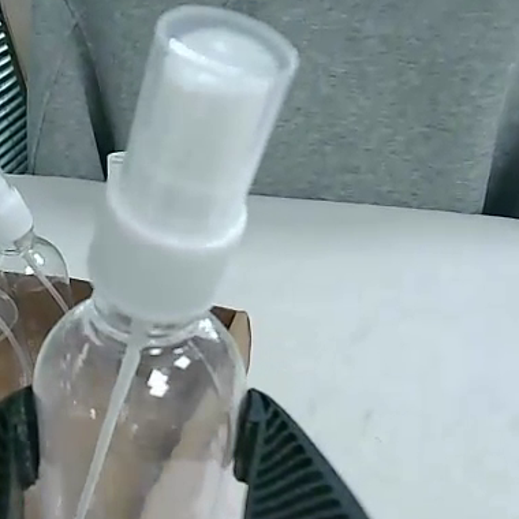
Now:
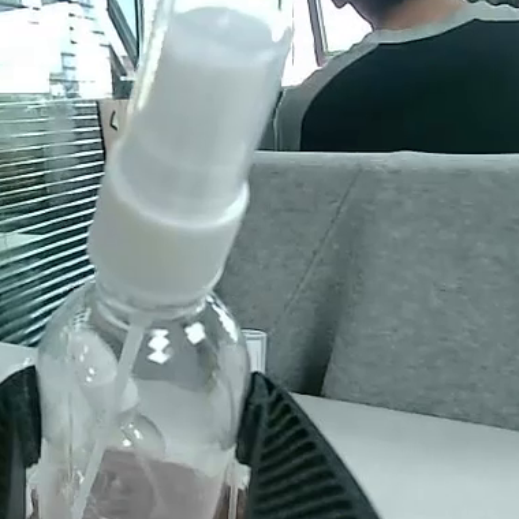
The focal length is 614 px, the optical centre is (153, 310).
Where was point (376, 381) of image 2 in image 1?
[271, 172]
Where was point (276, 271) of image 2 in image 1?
hidden
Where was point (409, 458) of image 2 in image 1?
[299, 242]
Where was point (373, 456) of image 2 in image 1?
[268, 244]
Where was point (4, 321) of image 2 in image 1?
out of view
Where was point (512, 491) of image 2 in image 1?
[385, 262]
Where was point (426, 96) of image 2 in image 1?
out of view
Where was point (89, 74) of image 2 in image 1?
out of view
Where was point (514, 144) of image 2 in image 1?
out of view
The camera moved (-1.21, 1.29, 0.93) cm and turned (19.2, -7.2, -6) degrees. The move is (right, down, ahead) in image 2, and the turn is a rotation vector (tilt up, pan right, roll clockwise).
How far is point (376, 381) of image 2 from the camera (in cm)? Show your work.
In image 1: (271, 172)
Lens distortion: small
Without the rotation = (271, 172) rotated by (-19.2, 7.2, 6) degrees = (355, 397)
Disparity in x = 355 - 376 = -21 px
Pixels from centre = 355 - 153 = 202 px
Depth = (focal length · move right - pixels from centre · move ahead) / disparity = (614 · (-1.21) - 202 · 0.93) / (-21) = (-742.94 - 187.86) / (-21) = -930.8 / (-21) = 44.3 cm
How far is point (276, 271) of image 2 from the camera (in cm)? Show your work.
In image 1: hidden, so can't triangulate
Estimated depth ≈ 47.4 cm
